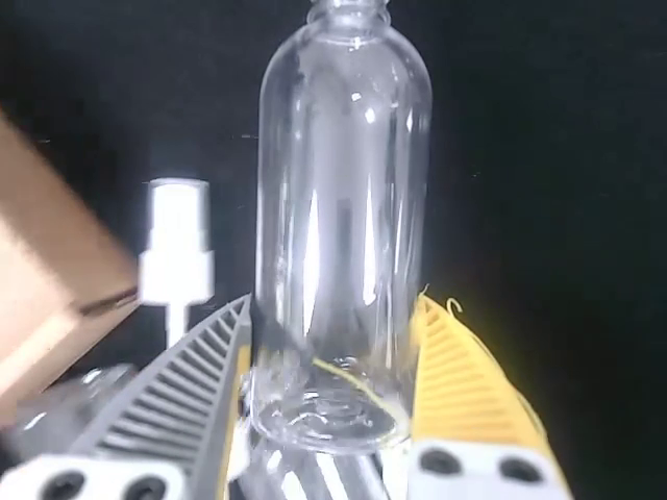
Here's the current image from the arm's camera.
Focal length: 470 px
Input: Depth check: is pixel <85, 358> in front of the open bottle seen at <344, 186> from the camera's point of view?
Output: No
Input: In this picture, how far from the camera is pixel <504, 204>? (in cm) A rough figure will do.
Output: About 17 cm
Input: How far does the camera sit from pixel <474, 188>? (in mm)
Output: About 169 mm
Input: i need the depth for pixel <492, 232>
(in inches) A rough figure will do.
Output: About 7 in
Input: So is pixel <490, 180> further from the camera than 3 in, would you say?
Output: Yes
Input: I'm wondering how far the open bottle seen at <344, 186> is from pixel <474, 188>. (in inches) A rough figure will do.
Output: About 3 in
